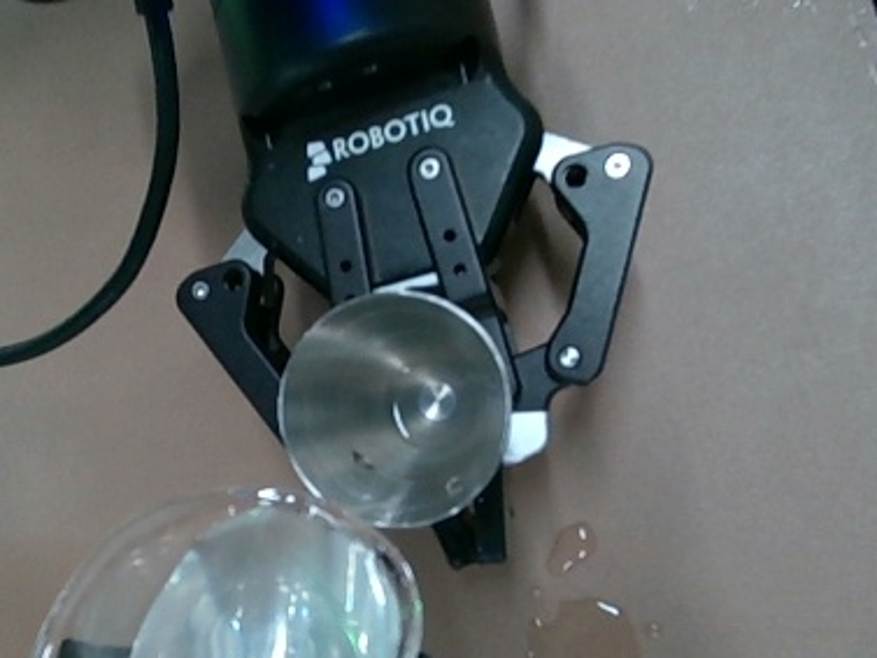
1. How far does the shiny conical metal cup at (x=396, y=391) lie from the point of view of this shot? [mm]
Maybe 185 millimetres.
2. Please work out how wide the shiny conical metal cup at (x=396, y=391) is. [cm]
4.5 centimetres or so.
